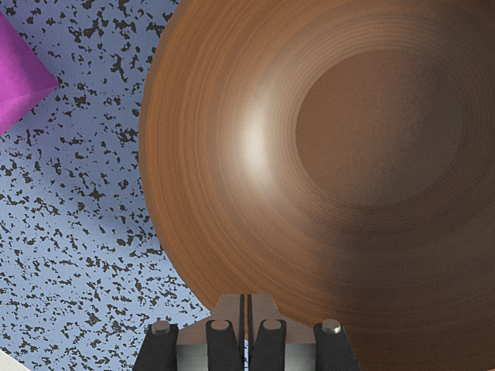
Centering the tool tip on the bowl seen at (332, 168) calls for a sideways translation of forty-six millimetres to the right.
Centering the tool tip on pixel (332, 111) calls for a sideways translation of forty-three millimetres to the right.
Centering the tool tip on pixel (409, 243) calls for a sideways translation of eighty-six millimetres to the right.
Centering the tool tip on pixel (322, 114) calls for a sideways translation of thirty-eight millimetres to the right.
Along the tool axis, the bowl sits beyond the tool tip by ninety-six millimetres.
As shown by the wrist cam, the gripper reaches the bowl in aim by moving up.
